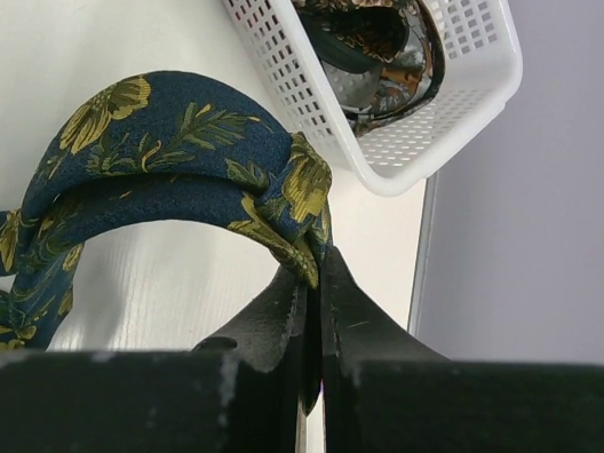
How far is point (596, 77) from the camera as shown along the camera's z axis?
48.7cm

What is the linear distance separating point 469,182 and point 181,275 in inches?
15.39

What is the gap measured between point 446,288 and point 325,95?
1.092 ft

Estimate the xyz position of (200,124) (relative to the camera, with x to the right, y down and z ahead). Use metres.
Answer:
(-0.024, -0.024, 0.108)

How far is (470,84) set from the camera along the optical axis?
49.3 cm

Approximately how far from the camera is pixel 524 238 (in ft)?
1.631

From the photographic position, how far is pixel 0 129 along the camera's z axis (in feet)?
0.972

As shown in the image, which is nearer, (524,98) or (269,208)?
(269,208)

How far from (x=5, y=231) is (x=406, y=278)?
0.391 m

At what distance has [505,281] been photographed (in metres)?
0.500

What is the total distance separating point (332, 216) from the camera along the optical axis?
46.4 cm

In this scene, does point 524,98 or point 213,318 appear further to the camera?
point 524,98

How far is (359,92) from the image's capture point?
1.277 feet

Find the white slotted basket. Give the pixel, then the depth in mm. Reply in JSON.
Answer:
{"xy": [481, 71], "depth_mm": 487}

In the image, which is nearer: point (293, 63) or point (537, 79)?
point (293, 63)

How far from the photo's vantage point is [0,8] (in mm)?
307

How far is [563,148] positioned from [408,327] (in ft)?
0.858

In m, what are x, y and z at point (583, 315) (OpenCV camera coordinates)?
(0.271, 0.085, 0.425)
